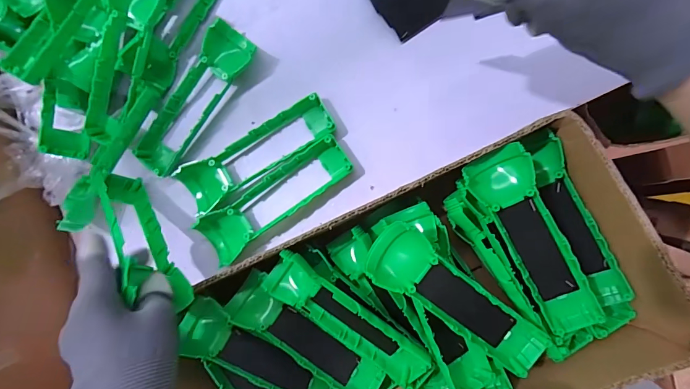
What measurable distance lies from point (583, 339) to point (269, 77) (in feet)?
1.262

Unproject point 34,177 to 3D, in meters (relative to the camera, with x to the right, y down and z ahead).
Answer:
(-0.333, -0.018, 0.376)

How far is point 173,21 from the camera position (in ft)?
1.207

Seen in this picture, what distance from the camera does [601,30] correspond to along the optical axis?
17.1 centimetres

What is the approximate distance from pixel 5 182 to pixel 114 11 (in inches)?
8.10

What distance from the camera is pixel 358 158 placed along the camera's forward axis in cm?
34.4

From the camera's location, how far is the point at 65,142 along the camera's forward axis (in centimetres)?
36.6

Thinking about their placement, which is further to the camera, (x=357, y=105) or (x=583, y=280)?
(x=357, y=105)

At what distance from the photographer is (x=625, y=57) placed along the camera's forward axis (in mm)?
174

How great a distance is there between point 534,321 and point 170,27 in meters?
0.451

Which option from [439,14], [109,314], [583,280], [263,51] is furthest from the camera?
[263,51]

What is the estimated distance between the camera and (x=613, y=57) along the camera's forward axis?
0.577ft

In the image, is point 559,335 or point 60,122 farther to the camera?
point 60,122

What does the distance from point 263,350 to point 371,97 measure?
27.5 centimetres

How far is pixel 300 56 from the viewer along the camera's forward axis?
0.348 metres

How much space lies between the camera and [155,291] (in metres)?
0.268

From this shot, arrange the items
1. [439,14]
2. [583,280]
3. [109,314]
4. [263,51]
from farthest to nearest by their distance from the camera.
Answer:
1. [263,51]
2. [439,14]
3. [583,280]
4. [109,314]

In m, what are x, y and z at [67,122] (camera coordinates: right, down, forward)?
(-0.303, -0.078, 0.383)

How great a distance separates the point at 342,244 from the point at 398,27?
0.216m

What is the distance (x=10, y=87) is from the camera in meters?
0.380

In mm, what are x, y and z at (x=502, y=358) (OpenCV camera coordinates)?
(133, 138, 295)

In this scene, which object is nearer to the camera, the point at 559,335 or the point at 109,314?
the point at 109,314

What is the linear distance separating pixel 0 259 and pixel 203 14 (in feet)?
1.046
